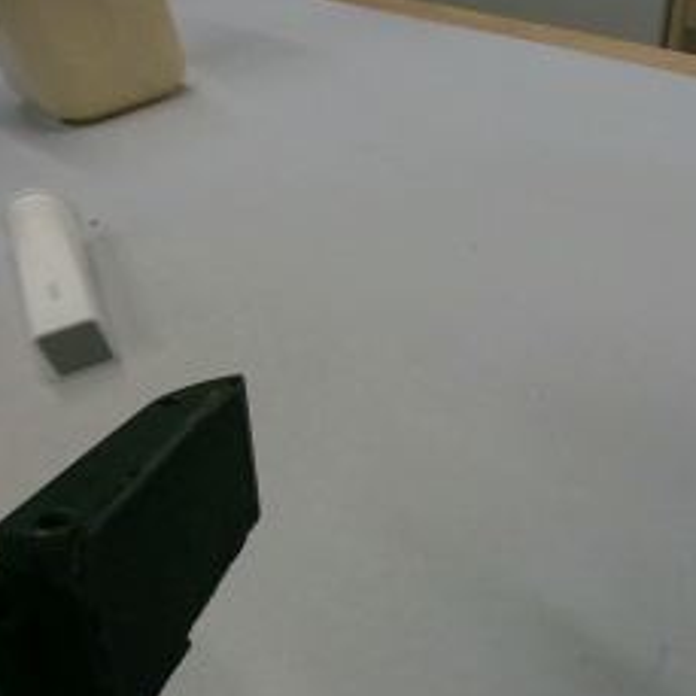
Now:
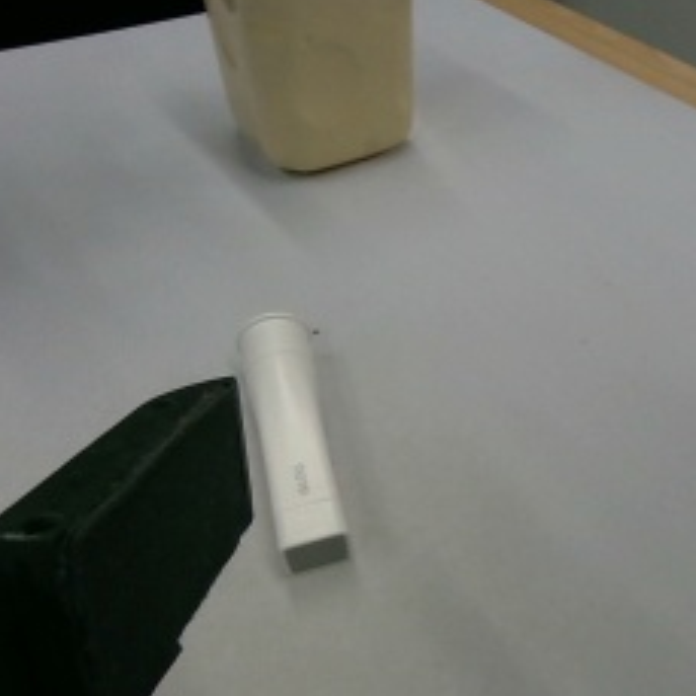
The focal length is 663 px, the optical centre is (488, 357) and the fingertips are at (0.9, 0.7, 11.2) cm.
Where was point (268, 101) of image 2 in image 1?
[31, 54]
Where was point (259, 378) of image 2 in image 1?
[21, 237]
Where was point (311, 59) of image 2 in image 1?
[67, 11]
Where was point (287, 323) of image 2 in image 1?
[48, 197]
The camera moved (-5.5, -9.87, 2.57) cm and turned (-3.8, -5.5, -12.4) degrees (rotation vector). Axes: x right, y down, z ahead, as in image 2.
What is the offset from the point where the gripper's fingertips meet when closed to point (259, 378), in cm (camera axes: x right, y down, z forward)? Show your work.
Same point in image 1: (21, 237)
Lens distortion: small
Without the rotation = (21, 237) rotated by (3.8, 5.5, 12.4) degrees = (141, 112)
Shift in y = 112 − 378 = -266 px
Pixels from centre = 112 − 357 = -245 px
Depth = (focal length × move down − pixels from centre × move ahead) / shift = (663 × (-9.87) − (-245) × 2.57) / (-266) = (-6543.81 − (-629.65)) / (-266) = -5914.16 / (-266) = 22.2 cm
Right of the camera = (x − centre x) × depth / focal length = (259 − 488) × 22.2 / 663 = -7.7 cm
Down from the camera = (y − centre y) × depth / focal length = (378 − 357) × 22.2 / 663 = 0.7 cm
From the fingertips = (right, down, depth) − fingertips = (-7.7, 0.7, 22.2) − (0.9, 0.7, 11.2) = (-8.6, 0.0, 11.0) cm
Would the fingertips close on that exact spot? no
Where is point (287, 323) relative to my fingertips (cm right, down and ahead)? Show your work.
Same point in image 1: (48, 197)
Lens distortion: small
Without the rotation = (48, 197) rotated by (3.8, 5.5, 12.4) degrees = (172, 78)
Shift in y = 78 − 323 = -245 px
Pixels from centre = 78 − 357 = -279 px
Depth = (focal length × move down − pixels from centre × move ahead) / shift = (663 × (-9.87) − (-279) × 2.57) / (-245) = (-6543.81 − (-717.03)) / (-245) = -5826.78 / (-245) = 23.8 cm
Right of the camera = (x − centre x) × depth / focal length = (287 − 488) × 23.8 / 663 = -7.2 cm
Down from the camera = (y − centre y) × depth / focal length = (323 − 357) × 23.8 / 663 = -1.2 cm
From the fingertips = (right, down, depth) − fingertips = (-7.2, -1.2, 23.8) − (0.9, 0.7, 11.2) = (-8.1, -1.9, 12.6) cm
Would the fingertips close on that exact spot? no
